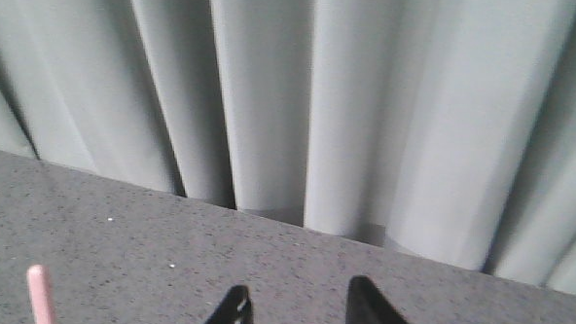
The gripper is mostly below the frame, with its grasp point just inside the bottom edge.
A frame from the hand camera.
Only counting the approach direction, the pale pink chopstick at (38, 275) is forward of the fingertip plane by 7.8 centimeters.
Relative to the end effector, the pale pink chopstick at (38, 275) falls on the left.
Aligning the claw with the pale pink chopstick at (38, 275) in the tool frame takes 11.1 centimeters to the left and 3.5 centimeters down.
